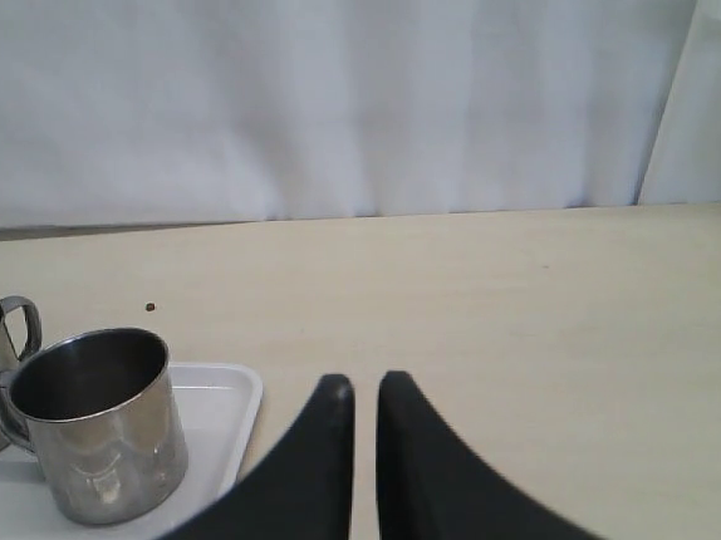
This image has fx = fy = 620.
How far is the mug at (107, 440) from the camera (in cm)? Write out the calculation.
Real span ≈ 10.8 cm
Edges: (59, 343), (143, 512)
Span in pixels = √((143 - 59)² + (512 - 343)²) = 189 px
Distance = focal length · real span / span in pixels = 620 · 10.8 / 189 = 35.4 cm
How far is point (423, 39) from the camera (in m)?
0.596
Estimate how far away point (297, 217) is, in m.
0.710
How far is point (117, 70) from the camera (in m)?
0.607
